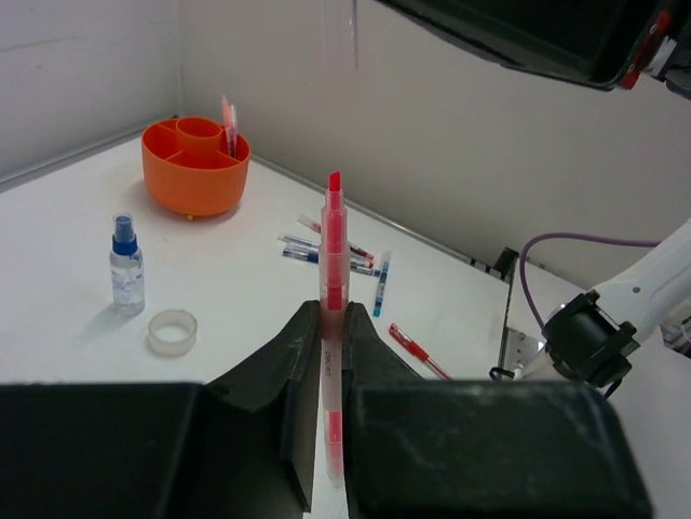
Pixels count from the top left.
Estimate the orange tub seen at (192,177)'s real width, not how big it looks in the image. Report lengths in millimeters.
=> 138 mm
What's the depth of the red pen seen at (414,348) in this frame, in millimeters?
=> 547 mm
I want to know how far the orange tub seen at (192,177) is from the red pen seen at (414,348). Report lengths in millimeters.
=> 368 mm
